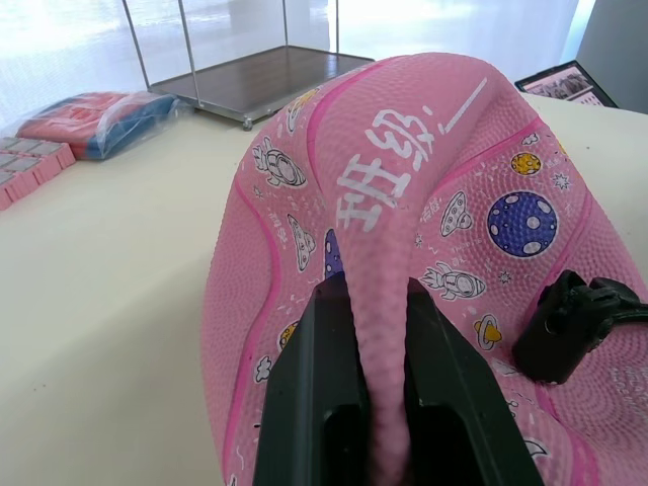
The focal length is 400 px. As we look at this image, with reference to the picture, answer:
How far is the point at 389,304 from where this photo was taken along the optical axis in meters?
0.062

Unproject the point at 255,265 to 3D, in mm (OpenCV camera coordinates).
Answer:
(-22, 7, 131)

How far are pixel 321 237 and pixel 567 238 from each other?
0.283 ft

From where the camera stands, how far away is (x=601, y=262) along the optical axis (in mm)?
135

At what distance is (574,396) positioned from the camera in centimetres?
11.4

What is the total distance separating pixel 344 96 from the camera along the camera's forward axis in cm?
8.8

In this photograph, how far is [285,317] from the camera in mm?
114

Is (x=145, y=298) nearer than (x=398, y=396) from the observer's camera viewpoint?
No

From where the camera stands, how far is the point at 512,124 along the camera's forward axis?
140 mm

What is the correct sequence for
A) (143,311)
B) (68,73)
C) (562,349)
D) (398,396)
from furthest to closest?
(68,73), (143,311), (562,349), (398,396)

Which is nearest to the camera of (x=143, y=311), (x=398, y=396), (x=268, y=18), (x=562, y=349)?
(x=398, y=396)

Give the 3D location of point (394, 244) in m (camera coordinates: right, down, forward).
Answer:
(0.012, 0.000, 0.065)

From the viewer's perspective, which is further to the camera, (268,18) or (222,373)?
(268,18)

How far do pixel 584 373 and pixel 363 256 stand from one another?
0.097 metres

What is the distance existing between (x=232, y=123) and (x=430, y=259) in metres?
0.431

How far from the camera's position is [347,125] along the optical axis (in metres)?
0.080

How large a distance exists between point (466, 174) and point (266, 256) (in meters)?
0.074

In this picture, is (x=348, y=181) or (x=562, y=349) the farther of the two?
(x=562, y=349)

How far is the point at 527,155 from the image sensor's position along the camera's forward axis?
0.139 meters

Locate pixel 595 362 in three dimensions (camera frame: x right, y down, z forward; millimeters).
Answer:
(84, 36, 121)

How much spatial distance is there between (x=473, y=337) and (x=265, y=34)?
0.725 metres

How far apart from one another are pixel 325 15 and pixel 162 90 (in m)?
0.426

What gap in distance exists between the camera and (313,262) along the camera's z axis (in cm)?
11.6
